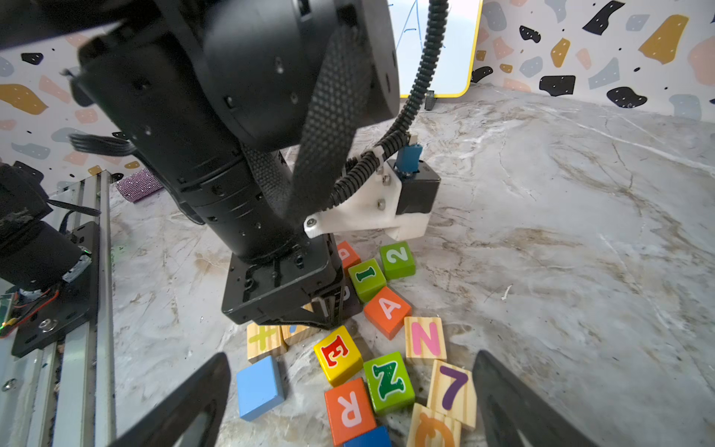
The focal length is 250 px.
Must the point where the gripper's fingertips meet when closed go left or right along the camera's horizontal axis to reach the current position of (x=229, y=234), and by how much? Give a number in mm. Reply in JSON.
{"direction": "left", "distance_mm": 66}

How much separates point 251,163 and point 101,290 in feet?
1.087

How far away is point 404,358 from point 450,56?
471mm

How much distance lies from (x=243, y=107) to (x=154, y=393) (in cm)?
25.0

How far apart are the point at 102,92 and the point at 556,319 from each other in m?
0.300

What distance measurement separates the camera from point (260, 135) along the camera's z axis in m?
0.091

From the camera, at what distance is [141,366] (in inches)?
9.02

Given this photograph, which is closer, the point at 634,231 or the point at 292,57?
the point at 292,57

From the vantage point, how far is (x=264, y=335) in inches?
8.47

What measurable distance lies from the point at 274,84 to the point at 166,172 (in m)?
0.070

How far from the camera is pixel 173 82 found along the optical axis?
9.3 cm

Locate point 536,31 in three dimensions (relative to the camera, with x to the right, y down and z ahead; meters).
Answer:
(0.336, -0.325, 0.456)

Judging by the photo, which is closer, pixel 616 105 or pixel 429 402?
pixel 429 402

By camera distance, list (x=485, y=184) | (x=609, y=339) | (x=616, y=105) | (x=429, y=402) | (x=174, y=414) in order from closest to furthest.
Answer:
(x=174, y=414), (x=429, y=402), (x=609, y=339), (x=485, y=184), (x=616, y=105)

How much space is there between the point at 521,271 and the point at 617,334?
0.071 metres

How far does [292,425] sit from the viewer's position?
18.1 cm

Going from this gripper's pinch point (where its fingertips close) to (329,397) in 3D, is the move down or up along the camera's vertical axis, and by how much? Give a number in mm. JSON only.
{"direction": "down", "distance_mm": 64}

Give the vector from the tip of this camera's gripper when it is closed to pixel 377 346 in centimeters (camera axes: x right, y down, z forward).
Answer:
(2.0, 4.6, 11.3)

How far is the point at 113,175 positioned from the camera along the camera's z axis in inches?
21.36

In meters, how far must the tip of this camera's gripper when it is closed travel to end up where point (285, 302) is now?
0.059

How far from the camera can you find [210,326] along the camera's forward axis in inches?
9.68

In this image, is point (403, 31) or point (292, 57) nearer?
point (292, 57)

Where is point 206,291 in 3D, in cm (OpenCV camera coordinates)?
(-16.1, 7.2, 27.7)

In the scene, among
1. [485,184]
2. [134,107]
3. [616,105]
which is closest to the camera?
[134,107]

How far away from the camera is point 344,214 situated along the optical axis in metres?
0.158

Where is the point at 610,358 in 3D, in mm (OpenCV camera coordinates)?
(184, 91, 177)

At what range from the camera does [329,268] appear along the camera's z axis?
5.30 inches
